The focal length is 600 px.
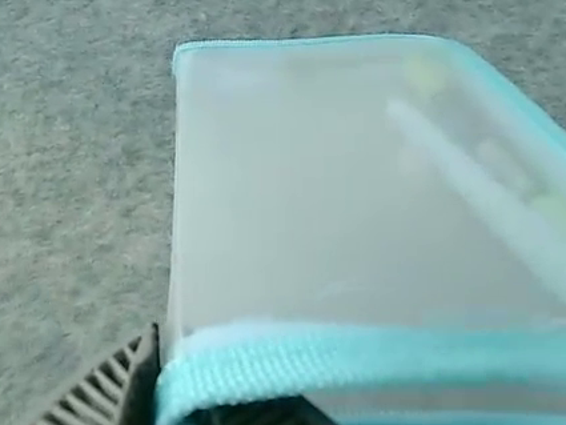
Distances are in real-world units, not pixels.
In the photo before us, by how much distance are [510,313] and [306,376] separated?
11.3cm

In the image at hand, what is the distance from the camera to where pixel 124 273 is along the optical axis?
221mm

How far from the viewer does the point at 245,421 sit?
9.7 cm

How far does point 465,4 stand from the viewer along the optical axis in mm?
294

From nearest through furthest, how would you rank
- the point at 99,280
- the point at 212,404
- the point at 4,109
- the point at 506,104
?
the point at 212,404 < the point at 99,280 < the point at 506,104 < the point at 4,109

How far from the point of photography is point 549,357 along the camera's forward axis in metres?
0.127

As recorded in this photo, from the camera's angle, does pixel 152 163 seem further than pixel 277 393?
Yes

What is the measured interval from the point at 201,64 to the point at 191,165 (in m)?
0.067

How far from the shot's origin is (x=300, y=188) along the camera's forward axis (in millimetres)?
220

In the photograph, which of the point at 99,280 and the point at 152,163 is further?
the point at 152,163

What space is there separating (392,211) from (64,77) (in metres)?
0.173

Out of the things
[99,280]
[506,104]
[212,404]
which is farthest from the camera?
[506,104]

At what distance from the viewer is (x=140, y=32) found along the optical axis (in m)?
0.303

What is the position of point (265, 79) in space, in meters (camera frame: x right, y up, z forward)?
(-0.008, 0.057, 0.260)

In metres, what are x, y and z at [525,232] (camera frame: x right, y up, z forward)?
(0.082, -0.007, 0.214)

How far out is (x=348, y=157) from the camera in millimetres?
232

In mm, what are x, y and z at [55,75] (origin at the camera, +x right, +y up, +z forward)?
(-111, 67, 290)

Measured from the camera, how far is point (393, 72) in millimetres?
262

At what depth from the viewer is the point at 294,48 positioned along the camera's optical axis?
0.273 meters

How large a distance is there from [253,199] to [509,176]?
0.304ft

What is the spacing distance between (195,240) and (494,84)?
142 mm

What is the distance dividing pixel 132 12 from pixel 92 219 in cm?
13.1

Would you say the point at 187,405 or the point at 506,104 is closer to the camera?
the point at 187,405
